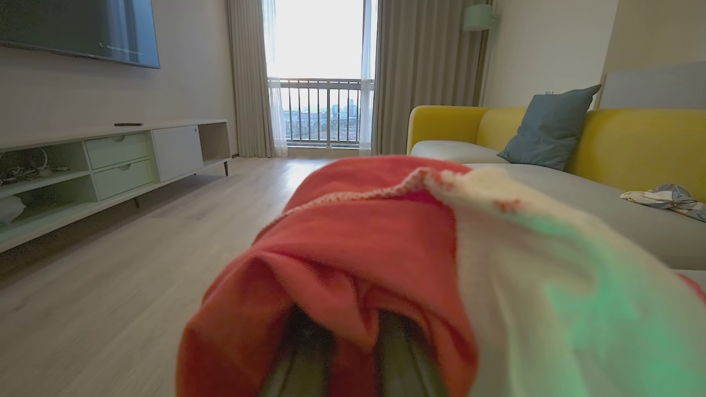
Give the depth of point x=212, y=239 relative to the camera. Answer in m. 1.42 m.
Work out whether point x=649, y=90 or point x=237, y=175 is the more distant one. Point x=237, y=175.
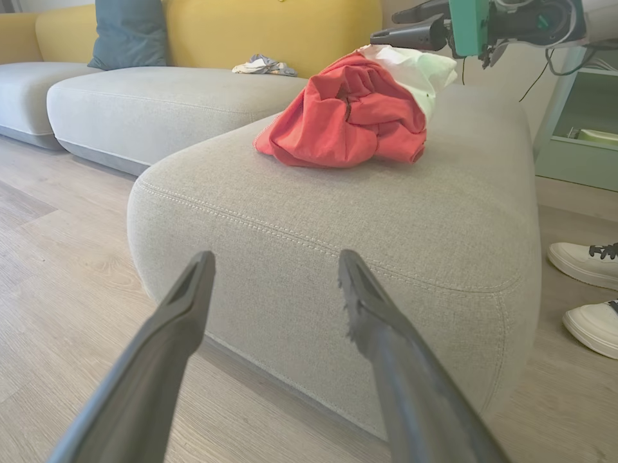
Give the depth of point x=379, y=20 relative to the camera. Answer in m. 1.20 m.
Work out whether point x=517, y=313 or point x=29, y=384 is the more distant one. Point x=29, y=384.
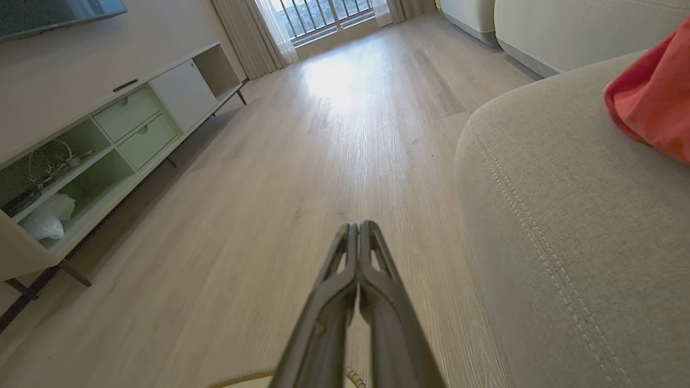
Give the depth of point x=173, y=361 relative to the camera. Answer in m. 0.77 m.
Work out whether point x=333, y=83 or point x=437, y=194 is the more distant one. Point x=333, y=83.
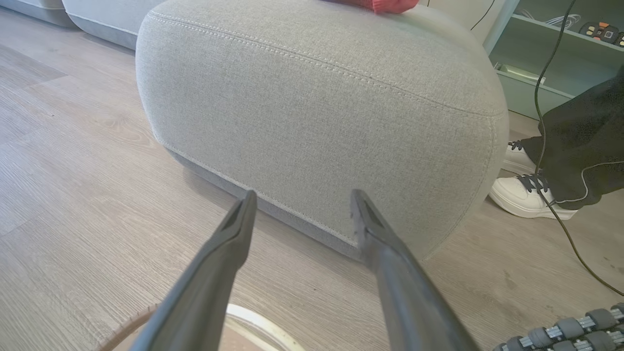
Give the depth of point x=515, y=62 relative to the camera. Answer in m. 1.29 m.
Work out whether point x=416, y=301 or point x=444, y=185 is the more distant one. Point x=444, y=185.
